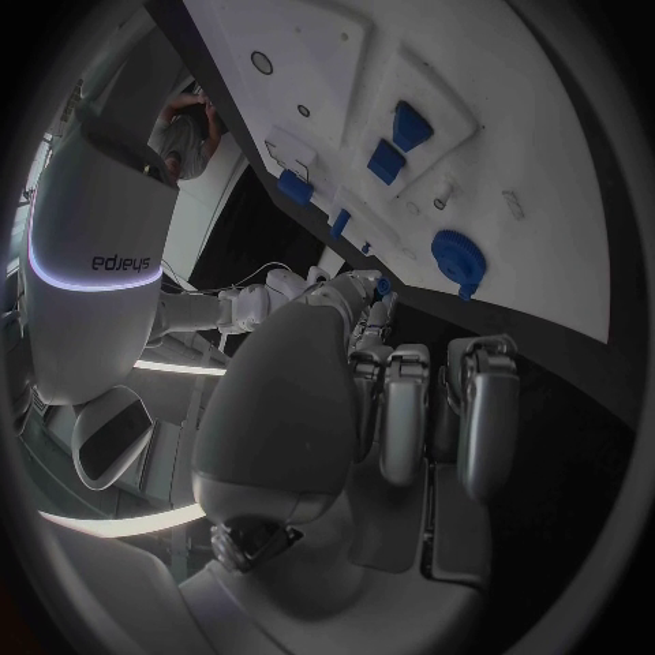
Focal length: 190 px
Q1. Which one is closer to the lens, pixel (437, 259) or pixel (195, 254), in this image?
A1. Pixel (437, 259)

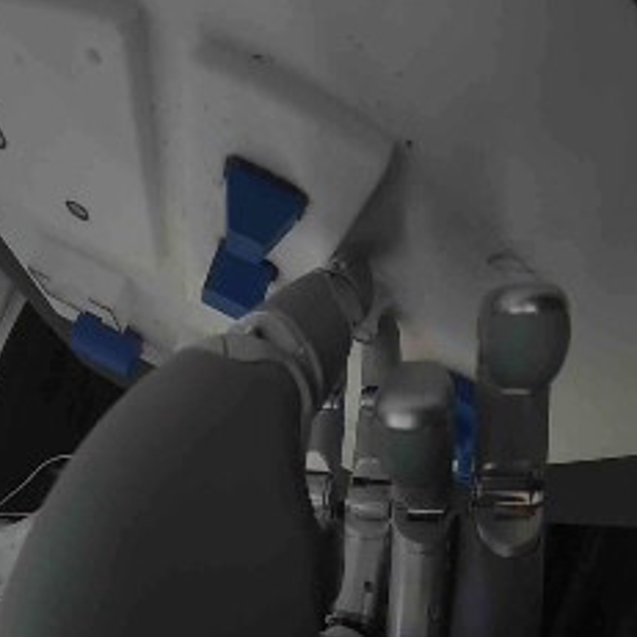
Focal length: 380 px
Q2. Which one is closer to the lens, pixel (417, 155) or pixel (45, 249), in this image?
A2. Pixel (417, 155)

